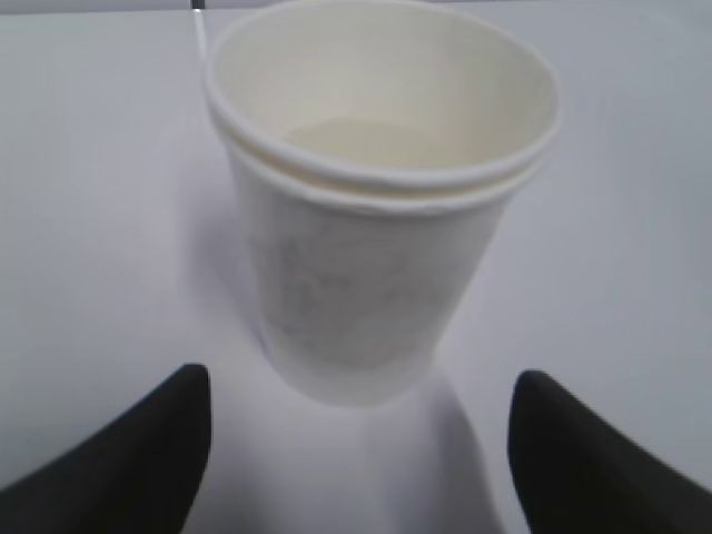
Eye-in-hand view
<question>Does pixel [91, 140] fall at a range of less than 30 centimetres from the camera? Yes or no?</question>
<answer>yes</answer>
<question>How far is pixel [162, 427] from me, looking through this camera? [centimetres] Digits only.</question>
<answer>8.8</answer>
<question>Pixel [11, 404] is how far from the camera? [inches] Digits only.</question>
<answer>5.2</answer>
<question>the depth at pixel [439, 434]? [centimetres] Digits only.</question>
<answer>13.7</answer>
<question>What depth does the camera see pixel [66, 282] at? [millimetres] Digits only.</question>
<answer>161</answer>
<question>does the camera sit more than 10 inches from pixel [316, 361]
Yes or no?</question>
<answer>no</answer>
